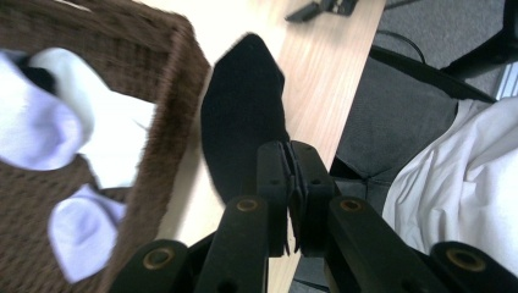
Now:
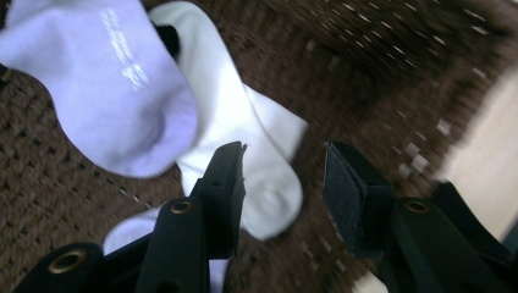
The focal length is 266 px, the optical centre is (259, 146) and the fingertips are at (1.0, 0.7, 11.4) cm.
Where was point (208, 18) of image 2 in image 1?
[75, 55]
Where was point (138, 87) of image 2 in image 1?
[22, 109]
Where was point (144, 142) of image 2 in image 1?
[46, 144]
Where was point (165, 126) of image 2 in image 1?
[59, 131]
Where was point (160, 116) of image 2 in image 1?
[53, 125]
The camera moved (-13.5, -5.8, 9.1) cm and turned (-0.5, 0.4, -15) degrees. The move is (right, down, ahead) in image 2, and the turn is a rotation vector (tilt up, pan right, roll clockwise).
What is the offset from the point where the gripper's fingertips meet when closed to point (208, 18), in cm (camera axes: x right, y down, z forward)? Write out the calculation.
Match in image 1: (75, 55)
Lens distortion: small
Without the rotation = (75, 55) rotated by (0.5, -0.4, 15) degrees = (102, 7)
Shift in x = 102 - 208 = -106 px
Pixels from centre = 102 - 259 = -157 px
Depth = (focal length * move right - pixels from centre * move ahead) / shift = (266 * (-13.5) - (-157) * 9.1) / (-106) = (-3591 - (-1428.7)) / (-106) = -2162.3 / (-106) = 20.4 cm
Right of the camera = (x - centre x) * depth / focal length = (208 - 259) * 20.4 / 266 = -3.9 cm
Down from the camera = (y - centre y) * depth / focal length = (18 - 146) * 20.4 / 266 = -9.8 cm
Offset = (right, down, depth) - fingertips = (-3.9, -9.8, 20.4) - (1.0, 0.7, 11.4) = (-4.9, -10.5, 9.0) cm
Is that point where the fingertips would close? no
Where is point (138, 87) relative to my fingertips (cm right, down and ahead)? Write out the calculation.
Match in image 1: (22, 109)
Lens distortion: small
Without the rotation = (22, 109) rotated by (0.5, -0.4, 15) degrees = (36, 46)
Shift in x = 36 - 138 = -102 px
Pixels from centre = 36 - 259 = -223 px
Depth = (focal length * move right - pixels from centre * move ahead) / shift = (266 * (-13.5) - (-223) * 9.1) / (-102) = (-3591 - (-2029.3)) / (-102) = -1561.7 / (-102) = 15.3 cm
Right of the camera = (x - centre x) * depth / focal length = (138 - 259) * 15.3 / 266 = -7.0 cm
Down from the camera = (y - centre y) * depth / focal length = (87 - 146) * 15.3 / 266 = -3.4 cm
Offset = (right, down, depth) - fingertips = (-7.0, -3.4, 15.3) - (1.0, 0.7, 11.4) = (-8.0, -4.1, 3.9) cm
Is that point where the fingertips would close? no
